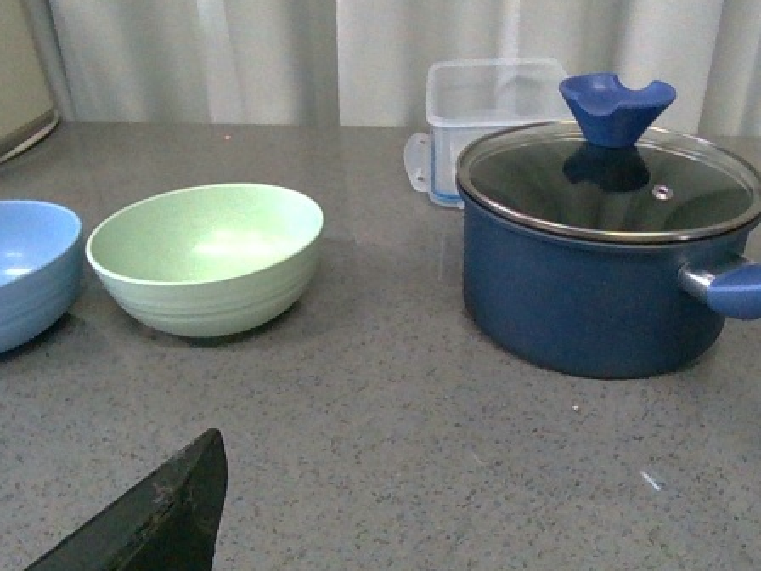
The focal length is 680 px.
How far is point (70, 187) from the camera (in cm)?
61.3
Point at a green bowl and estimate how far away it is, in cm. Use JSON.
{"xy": [206, 255], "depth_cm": 45.4}
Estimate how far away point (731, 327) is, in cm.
41.3
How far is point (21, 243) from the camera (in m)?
0.437
